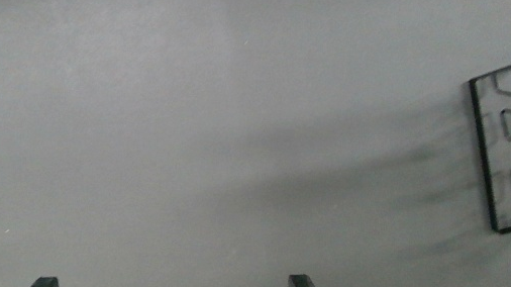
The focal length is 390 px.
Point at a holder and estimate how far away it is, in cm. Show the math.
Pixel: (500, 150)
Endpoints: (494, 71), (494, 230)
Size in pixels = 230 - 71 = 159 px
Physical size: about 22.3 cm
Distance from the camera = focal length * physical size / size in pixels = 390 * 22.3 / 159 = 54.7 cm
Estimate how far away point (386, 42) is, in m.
0.497
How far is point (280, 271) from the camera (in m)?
0.567
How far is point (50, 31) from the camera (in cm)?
50.0
